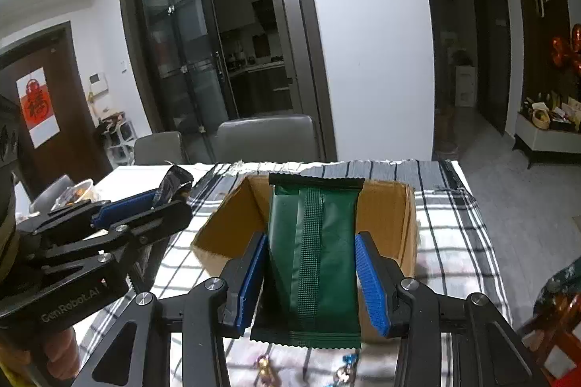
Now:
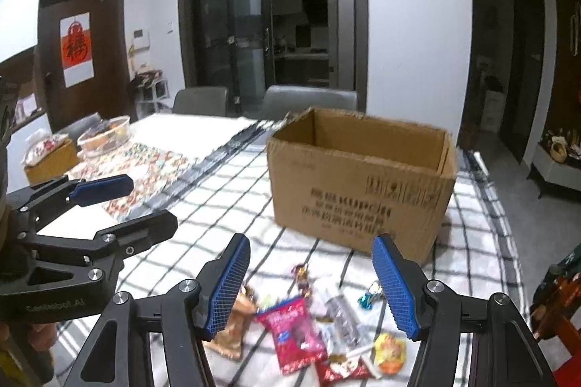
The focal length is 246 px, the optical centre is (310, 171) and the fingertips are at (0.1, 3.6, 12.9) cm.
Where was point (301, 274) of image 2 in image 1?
[264, 366]
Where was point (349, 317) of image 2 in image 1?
out of view
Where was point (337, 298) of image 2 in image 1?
out of view
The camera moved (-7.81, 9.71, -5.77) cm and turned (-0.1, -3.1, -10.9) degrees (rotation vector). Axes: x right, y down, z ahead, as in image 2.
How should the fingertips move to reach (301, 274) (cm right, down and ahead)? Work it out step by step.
Same point in image 1: (264, 366)
Lens distortion: too large to triangulate
Depth by eye: about 28.3 cm
Right of the camera: about -1.1 cm
Down from the camera: about 12.7 cm
Offset = (right, down, depth) - fingertips = (-1.1, 12.7, 28.3) - (0.1, 3.6, 12.9) = (-1.2, 9.1, 15.4) cm
If I closed now, would that point be between the fingertips? no
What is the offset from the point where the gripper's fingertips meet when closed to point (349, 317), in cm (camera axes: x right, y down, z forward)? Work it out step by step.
Same point in image 1: out of view, so can't triangulate
Depth by eye: about 23.2 cm
Right of the camera: about 4.2 cm
Down from the camera: about 16.0 cm
Offset = (right, down, depth) - fingertips = (4.2, 16.0, 23.2) - (0.1, 3.6, 12.9) = (4.1, 12.4, 10.3) cm
If I closed now, would that point be between the fingertips? no
